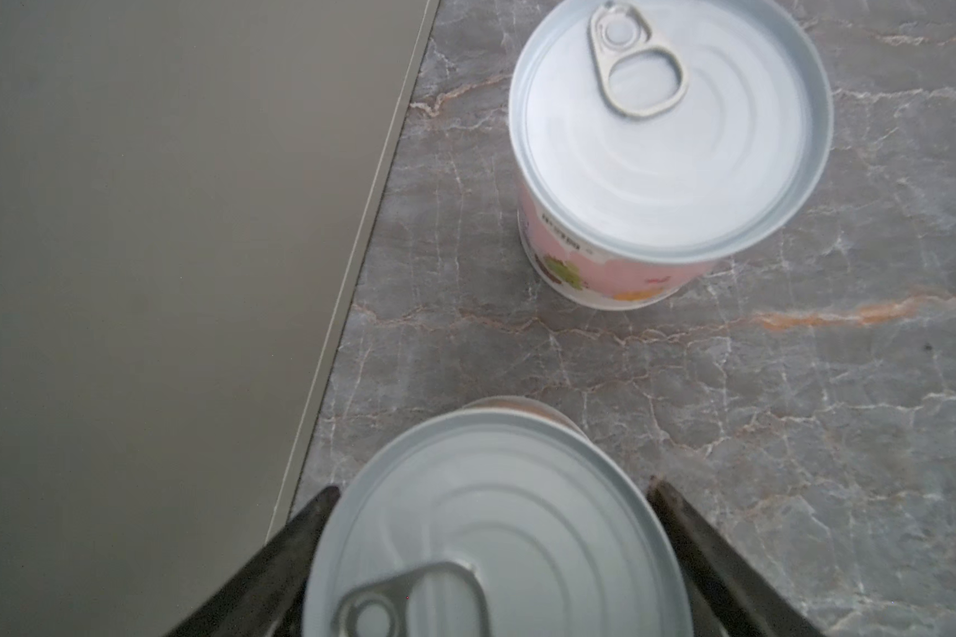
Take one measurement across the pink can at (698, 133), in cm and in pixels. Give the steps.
Real size ≈ 7.4 cm
Edge pixels: (514, 152), (831, 121)
Size in the image = √((831 − 514)² + (152 − 121)²) = 319 px
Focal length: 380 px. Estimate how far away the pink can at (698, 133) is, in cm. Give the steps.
Distance from the camera = focal length × real size ÷ size in the image = 380 × 7.4 ÷ 319 = 8.8 cm
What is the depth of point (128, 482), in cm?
7.9
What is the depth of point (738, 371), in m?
0.14
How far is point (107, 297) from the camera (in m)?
0.07
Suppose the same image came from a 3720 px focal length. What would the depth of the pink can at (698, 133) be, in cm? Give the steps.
Distance from the camera = focal length × real size ÷ size in the image = 3720 × 7.4 ÷ 319 = 86.3 cm
